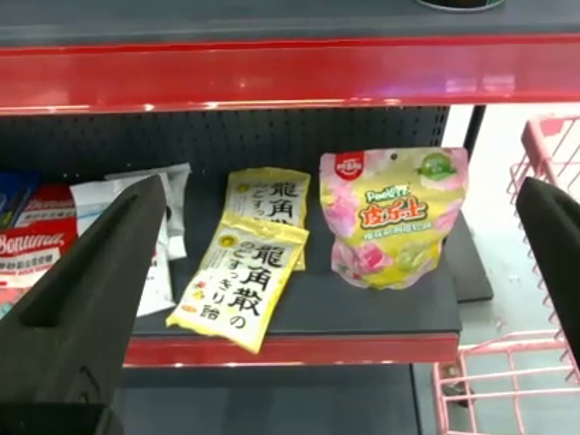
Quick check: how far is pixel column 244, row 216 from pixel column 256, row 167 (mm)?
114
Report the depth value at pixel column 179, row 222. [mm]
707
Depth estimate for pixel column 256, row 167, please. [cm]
78.0
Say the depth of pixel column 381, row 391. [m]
0.979
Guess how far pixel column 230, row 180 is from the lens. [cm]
75.9
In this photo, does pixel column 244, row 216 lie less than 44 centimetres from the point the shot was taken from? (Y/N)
N.
